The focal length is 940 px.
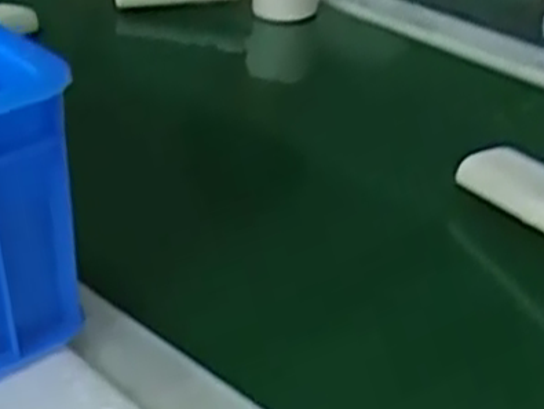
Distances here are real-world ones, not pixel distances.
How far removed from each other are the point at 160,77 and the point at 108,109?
0.064m

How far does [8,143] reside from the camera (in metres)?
0.347

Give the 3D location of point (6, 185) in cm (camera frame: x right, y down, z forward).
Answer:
(-10.2, -0.8, 35.9)

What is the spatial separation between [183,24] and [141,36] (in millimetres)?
37

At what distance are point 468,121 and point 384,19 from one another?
0.364ft

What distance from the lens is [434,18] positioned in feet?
2.540

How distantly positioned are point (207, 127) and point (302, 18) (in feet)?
0.414

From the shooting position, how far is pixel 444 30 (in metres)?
0.772

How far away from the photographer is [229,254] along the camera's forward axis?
92.2 centimetres

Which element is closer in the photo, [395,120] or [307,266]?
[395,120]

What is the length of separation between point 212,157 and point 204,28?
0.131m

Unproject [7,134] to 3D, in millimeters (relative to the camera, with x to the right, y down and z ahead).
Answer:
(-97, -26, 342)

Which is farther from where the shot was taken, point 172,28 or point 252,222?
point 252,222

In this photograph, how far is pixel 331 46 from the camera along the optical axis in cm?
80.3

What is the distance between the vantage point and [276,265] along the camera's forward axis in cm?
92.0

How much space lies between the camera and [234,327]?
0.948 meters

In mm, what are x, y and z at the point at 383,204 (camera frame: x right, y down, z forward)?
(100, 1, 863)

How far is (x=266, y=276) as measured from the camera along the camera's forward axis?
926 millimetres

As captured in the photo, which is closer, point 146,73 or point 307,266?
point 146,73

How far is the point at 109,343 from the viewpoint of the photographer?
44.2cm

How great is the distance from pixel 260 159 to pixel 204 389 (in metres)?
0.470
